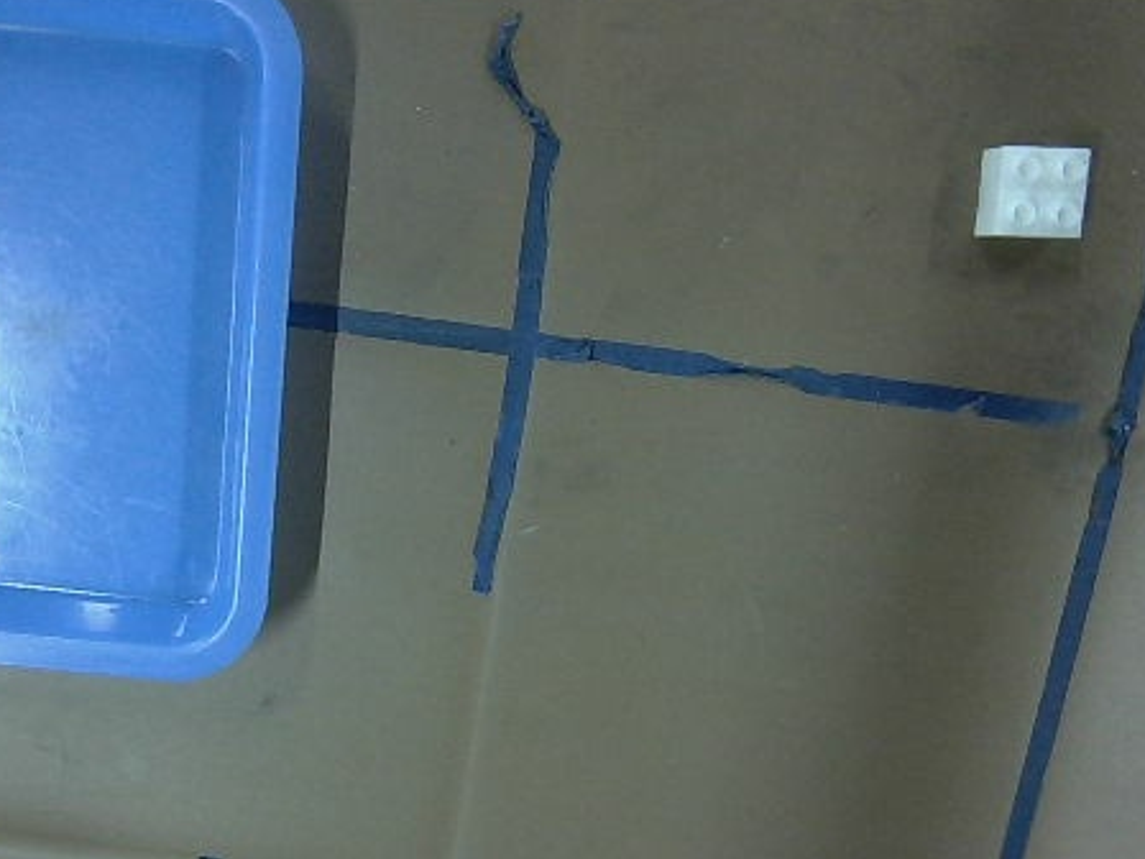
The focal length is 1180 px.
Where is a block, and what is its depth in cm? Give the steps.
Location: (1033, 187)
Edges: (1031, 235), (1034, 146)
Size in pixels = √((1034 - 1031)² + (235 - 146)²) = 89 px
True size ≈ 3.2 cm
Distance from the camera = focal length × true size / size in pixels = 1180 × 3.2 / 89 = 42.4 cm
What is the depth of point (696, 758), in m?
0.496
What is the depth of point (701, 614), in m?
0.484
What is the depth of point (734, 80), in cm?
44.4
